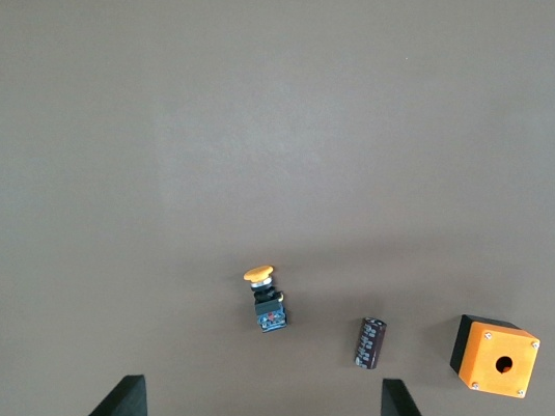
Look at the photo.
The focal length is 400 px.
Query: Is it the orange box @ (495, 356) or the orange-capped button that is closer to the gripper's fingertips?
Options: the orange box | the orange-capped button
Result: the orange-capped button
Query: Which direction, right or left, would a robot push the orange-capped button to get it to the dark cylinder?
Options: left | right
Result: right
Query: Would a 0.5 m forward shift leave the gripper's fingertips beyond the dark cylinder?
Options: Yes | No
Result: Yes
